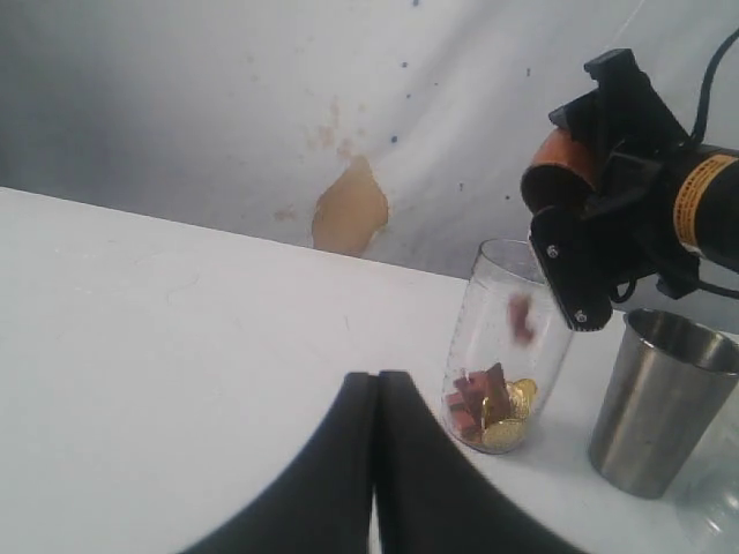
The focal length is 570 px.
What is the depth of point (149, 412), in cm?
41.3
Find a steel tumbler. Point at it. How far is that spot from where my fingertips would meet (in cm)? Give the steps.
Where the fingertips would meet: at (375, 402), depth ≈ 12.0 cm
Steel tumbler: at (661, 398), depth ≈ 39.5 cm
Forward = object depth - fingertip depth = 39.5 - 12.0 = 27.5 cm
Right of the fingertips ≈ 20.0 cm
Down from the fingertips ≈ 7.0 cm
Total distance = sqrt(forward^2 + right^2 + down^2) = sqrt(27.5^2 + 20.0^2 + 7.0^2) = 34.7 cm
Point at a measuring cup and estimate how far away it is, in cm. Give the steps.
Pixel: (502, 347)
Edges: (454, 332), (562, 363)
Apparent size = sqrt((562 - 454)^2 + (363 - 332)^2) = 112 px
Physical size ≈ 7.9 cm
Depth = focal length * physical size / apparent size = 570 * 7.9 / 112 = 40.2 cm
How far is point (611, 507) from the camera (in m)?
0.42
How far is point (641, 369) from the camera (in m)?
0.40
